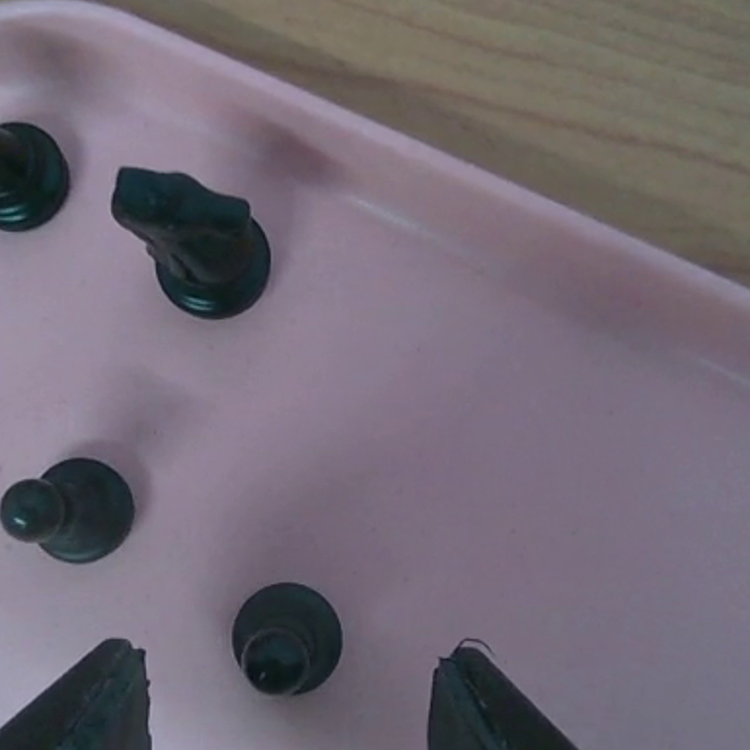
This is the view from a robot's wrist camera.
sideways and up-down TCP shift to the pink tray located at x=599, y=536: Right by 4.4cm, then up by 0.8cm
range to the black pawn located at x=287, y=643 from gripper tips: 0.7cm
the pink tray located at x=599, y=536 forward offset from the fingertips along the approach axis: 2.2cm
